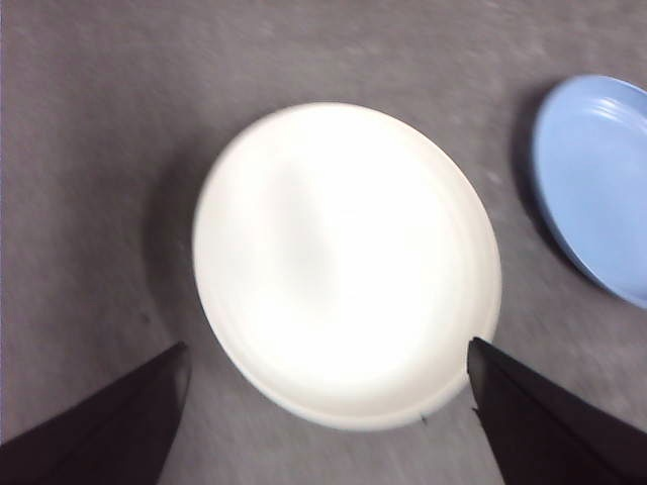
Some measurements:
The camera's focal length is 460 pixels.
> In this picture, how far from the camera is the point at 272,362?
27.5 cm
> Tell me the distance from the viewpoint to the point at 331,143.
32.6 cm
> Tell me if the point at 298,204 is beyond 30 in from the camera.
Nope
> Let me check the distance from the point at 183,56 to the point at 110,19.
5.2 cm
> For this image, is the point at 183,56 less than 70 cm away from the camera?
Yep
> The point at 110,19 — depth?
31.2 cm
